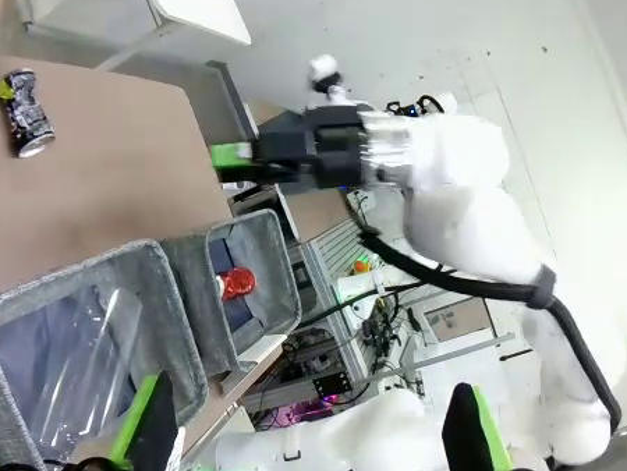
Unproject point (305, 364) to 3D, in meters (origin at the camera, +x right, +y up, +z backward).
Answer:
(-0.031, -0.571, -2.197)

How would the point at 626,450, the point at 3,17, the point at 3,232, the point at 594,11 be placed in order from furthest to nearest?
the point at 626,450 → the point at 594,11 → the point at 3,17 → the point at 3,232

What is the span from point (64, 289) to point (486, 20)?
10.661 feet

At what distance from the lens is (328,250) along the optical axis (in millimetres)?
2125

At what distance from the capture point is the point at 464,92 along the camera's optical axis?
125.10 inches

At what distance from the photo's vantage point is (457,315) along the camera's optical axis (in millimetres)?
2828

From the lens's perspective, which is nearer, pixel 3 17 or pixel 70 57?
pixel 3 17

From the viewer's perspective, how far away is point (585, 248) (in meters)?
3.13

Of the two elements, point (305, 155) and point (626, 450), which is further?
point (626, 450)

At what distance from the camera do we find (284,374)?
2243 mm

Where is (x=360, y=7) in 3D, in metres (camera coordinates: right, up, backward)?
(0.332, 1.545, -3.193)

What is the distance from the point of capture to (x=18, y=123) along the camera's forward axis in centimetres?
52.7

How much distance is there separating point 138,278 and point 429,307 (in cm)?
242.7

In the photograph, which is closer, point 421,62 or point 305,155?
point 305,155

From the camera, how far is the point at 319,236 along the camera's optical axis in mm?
2085

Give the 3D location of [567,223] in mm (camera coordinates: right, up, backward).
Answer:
(1728, 100, -3144)

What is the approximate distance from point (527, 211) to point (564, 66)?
1021 millimetres

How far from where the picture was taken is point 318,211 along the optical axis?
2184mm

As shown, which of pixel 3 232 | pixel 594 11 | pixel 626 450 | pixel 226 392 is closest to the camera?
pixel 3 232

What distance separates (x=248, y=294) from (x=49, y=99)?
514 mm

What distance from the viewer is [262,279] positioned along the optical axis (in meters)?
0.96

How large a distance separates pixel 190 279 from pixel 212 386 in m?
0.19

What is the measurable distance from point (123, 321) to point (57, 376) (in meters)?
0.13
